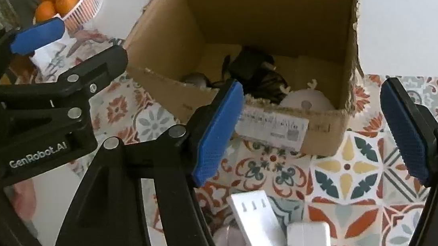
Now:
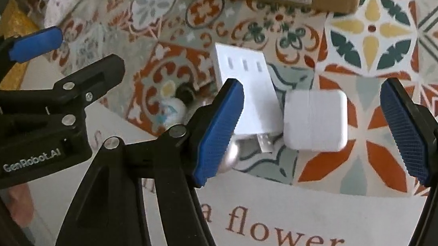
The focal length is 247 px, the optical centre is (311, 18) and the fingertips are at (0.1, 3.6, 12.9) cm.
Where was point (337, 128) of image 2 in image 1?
out of view
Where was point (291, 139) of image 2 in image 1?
out of view
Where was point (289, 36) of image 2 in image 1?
[283, 174]
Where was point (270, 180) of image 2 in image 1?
out of view
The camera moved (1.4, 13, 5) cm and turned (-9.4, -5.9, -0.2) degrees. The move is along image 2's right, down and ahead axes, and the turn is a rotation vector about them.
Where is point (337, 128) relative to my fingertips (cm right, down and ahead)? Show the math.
Match in image 1: out of view, so can't triangulate
Estimated depth ≈ 15.5 cm
Right of the camera ≈ 1.8 cm
Down from the camera ≈ 7.5 cm
Offset = (right, down, depth) − fingertips = (1.8, 7.5, 15.5) − (0.1, 3.6, 12.9) = (1.7, 3.9, 2.6) cm
Between the fingers? no
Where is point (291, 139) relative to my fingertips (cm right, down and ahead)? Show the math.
Match in image 1: out of view, so can't triangulate
Estimated depth ≈ 15.3 cm
Right of the camera ≈ -1.4 cm
Down from the camera ≈ 8.3 cm
Offset = (right, down, depth) − fingertips = (-1.4, 8.3, 15.3) − (0.1, 3.6, 12.9) = (-1.5, 4.7, 2.4) cm
Between the fingers? no
